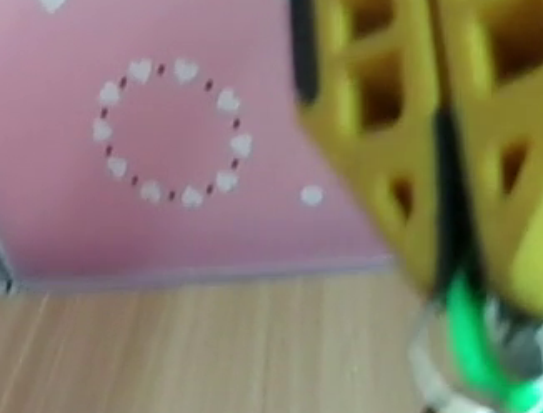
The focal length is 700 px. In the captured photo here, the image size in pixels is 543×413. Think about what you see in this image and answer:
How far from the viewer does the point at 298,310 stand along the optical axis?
655 mm

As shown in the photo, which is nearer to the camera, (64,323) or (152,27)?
(152,27)

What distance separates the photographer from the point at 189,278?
81.9cm

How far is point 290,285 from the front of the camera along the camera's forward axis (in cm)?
68.4

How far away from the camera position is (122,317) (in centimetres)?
69.7

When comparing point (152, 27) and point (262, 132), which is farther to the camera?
point (262, 132)

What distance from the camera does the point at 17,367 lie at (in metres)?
0.666

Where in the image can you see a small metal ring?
(458, 398)

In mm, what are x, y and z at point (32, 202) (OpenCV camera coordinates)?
(-287, -2, 802)

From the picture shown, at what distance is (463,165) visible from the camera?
78 mm

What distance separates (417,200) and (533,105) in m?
0.018

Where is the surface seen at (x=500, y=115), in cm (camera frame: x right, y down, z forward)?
(2.4, -1.0, 7.1)

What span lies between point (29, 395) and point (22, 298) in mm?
158

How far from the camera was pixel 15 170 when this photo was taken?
779mm

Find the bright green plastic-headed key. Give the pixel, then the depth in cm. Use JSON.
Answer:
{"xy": [472, 348], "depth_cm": 7.3}

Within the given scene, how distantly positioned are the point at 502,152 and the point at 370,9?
0.032m

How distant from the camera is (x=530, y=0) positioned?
0.230ft

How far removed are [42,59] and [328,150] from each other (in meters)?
0.662

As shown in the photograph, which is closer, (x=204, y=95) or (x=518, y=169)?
(x=518, y=169)
